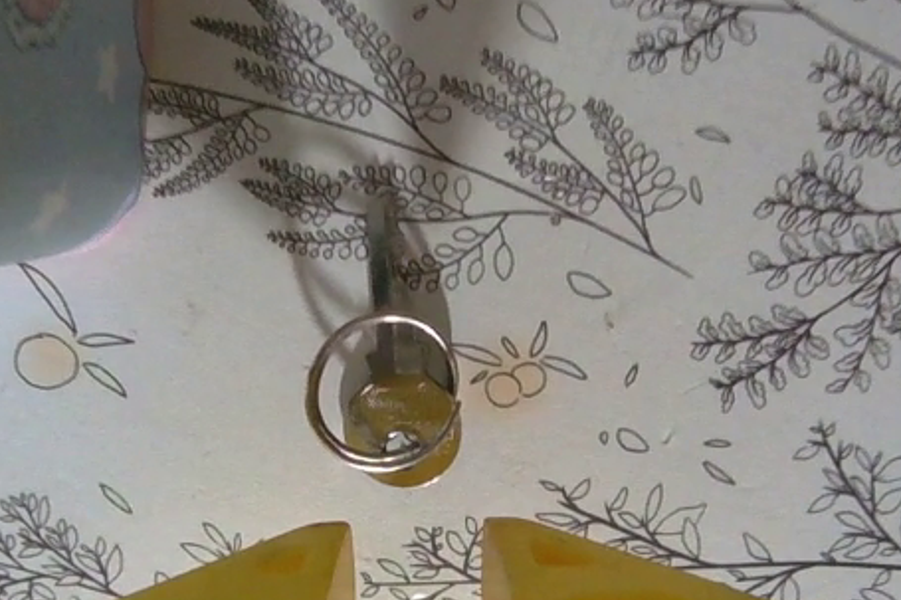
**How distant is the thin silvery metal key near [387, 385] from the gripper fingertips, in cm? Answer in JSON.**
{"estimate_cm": 2.3}

